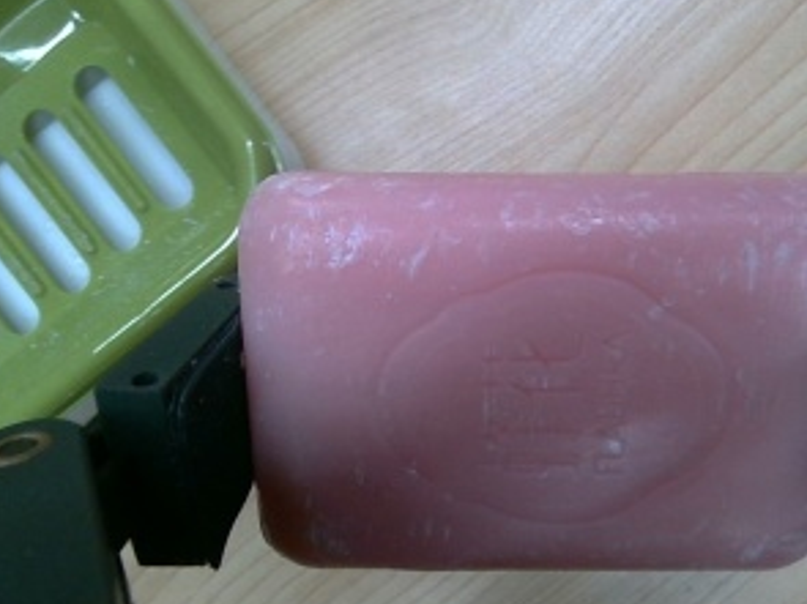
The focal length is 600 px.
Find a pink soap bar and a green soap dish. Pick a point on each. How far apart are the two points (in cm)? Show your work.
Pink soap bar: at (553, 373), depth ≈ 6.9 cm
Green soap dish: at (42, 220), depth ≈ 15.2 cm
Difference in the image plane ≈ 12.4 cm
Depth difference = 15.2 - 6.9 = 8.3 cm
Straight-line distance = √(difference in the image plane² + depth difference²) = √(12.4² + 8.3²) = 14.9 cm
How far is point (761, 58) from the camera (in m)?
0.154
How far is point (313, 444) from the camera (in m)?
0.074
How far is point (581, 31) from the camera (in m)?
0.154
